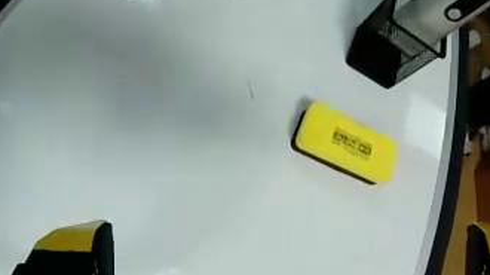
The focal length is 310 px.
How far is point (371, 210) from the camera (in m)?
0.315
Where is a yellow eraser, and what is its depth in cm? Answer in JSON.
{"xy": [333, 138], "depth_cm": 30.1}
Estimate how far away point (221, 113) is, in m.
0.300
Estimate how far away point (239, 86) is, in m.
0.318
